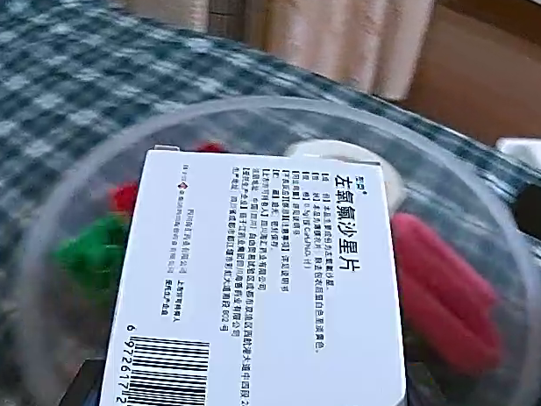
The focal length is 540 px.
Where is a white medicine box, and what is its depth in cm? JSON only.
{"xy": [251, 337], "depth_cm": 11.1}
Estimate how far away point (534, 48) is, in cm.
210.3
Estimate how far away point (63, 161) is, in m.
0.297
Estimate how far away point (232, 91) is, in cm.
35.0
